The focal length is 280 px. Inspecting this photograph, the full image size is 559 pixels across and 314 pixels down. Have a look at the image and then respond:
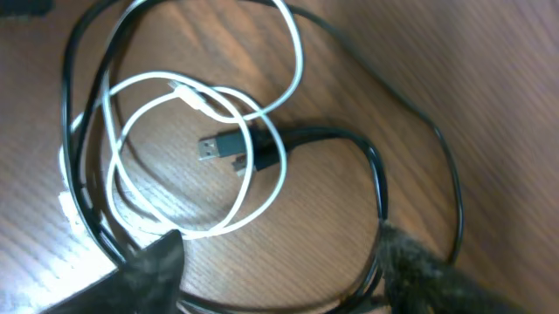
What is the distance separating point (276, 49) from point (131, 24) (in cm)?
9.1

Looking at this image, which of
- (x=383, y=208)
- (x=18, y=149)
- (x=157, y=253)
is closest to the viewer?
(x=157, y=253)

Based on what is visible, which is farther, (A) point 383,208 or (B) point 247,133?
(A) point 383,208

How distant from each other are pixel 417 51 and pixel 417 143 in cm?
6.8

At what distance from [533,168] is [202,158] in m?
0.269

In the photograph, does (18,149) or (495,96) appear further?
(495,96)

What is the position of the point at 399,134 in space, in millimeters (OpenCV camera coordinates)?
(92, -16, 211)

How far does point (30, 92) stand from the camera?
0.167m

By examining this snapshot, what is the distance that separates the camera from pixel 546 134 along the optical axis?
0.236m

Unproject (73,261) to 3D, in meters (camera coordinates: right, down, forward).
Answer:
(-0.130, 0.067, 0.179)

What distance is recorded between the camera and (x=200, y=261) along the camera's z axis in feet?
0.634

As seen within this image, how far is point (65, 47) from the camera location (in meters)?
0.168

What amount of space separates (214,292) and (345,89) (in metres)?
0.170

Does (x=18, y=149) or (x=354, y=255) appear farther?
(x=354, y=255)

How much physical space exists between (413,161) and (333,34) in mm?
112

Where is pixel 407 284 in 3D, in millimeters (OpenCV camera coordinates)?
(34, 34, 73)

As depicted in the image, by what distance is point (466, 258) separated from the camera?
23.1cm

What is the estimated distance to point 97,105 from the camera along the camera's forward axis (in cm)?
17.4

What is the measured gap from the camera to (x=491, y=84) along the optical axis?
22.2 centimetres

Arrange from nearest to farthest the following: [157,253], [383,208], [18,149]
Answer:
[157,253] → [18,149] → [383,208]

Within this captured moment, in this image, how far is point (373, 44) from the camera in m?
0.202

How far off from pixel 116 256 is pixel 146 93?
0.347ft

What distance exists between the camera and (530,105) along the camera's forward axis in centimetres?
23.1
